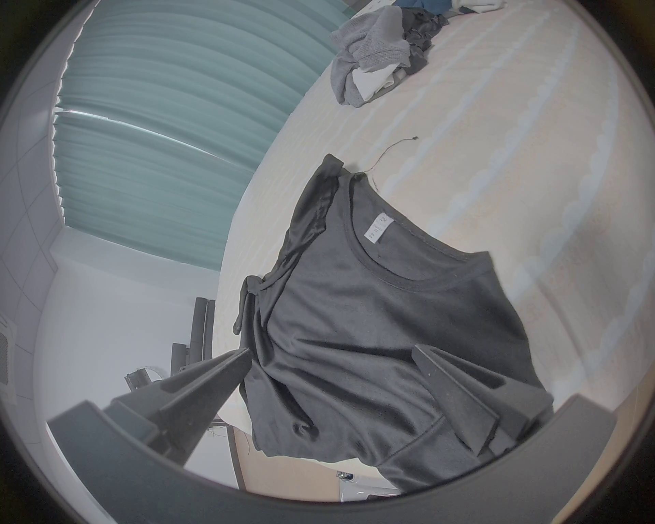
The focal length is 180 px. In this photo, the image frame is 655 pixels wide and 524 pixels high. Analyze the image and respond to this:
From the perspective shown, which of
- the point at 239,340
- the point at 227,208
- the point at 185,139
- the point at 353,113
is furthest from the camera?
the point at 227,208

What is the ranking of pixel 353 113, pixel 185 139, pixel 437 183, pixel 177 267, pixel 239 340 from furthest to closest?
pixel 177 267 → pixel 185 139 → pixel 239 340 → pixel 353 113 → pixel 437 183

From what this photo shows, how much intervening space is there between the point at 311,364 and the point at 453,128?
31.6 cm

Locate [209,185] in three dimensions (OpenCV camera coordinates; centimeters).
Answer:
(-112.1, -73.8, 142.3)

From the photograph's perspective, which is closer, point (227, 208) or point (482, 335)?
point (482, 335)

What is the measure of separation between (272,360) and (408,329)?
0.797 ft

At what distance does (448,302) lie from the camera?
0.368 ft

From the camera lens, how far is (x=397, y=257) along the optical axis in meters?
0.156

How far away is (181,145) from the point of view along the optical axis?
1.043 meters

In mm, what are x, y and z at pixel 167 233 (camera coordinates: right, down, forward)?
(-1928, -345, 1668)

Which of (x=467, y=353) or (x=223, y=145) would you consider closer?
(x=467, y=353)

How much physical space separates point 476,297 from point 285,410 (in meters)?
0.265

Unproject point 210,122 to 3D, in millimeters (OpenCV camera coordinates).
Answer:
(-921, -1102, 1005)

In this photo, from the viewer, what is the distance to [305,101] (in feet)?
2.388

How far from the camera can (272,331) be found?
305mm

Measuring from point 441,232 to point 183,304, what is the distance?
9.192 ft

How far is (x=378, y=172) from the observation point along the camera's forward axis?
0.665 ft

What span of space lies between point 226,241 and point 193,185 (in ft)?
2.669

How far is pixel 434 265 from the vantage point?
0.419ft

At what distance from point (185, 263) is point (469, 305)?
9.615 ft

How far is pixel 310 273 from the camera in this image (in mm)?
256

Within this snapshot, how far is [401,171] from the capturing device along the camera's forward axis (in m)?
0.176

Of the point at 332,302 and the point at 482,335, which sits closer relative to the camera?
the point at 482,335
